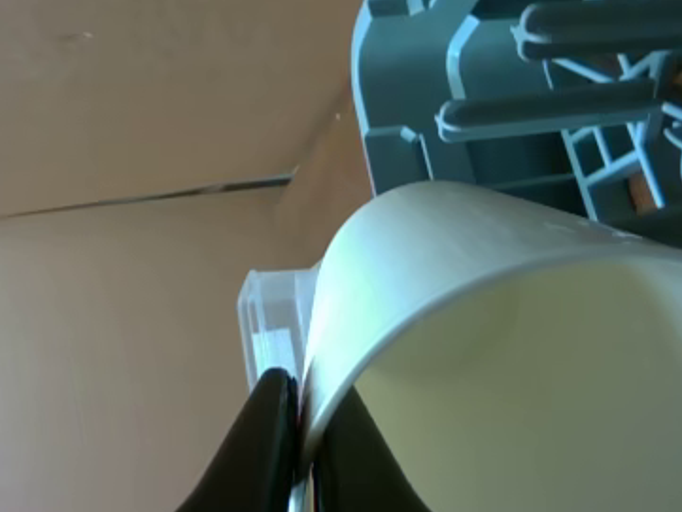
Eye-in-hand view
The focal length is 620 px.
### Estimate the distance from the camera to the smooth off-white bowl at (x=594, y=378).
~5.2 inches.

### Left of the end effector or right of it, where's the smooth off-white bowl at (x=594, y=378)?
Right.

